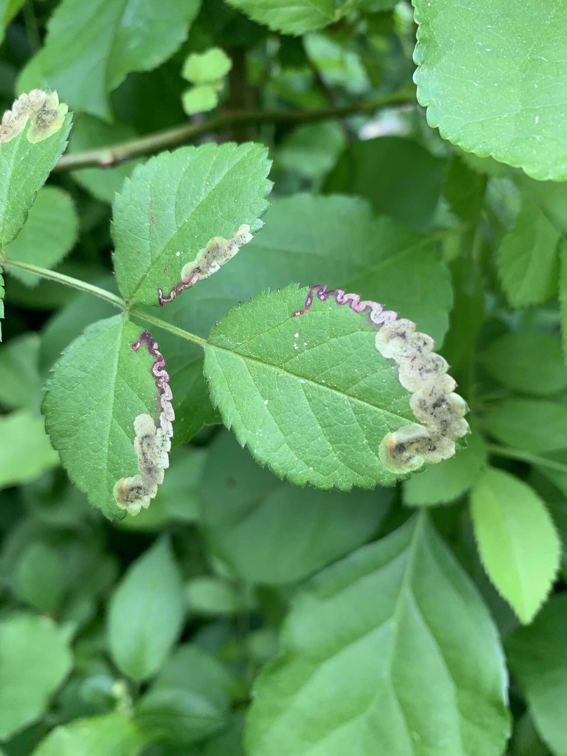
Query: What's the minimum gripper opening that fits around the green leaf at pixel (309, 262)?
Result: ~3.8 cm
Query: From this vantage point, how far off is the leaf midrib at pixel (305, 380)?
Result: ~8.0 cm
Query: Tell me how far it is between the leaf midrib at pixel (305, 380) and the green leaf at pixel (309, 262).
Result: ~3.2 cm
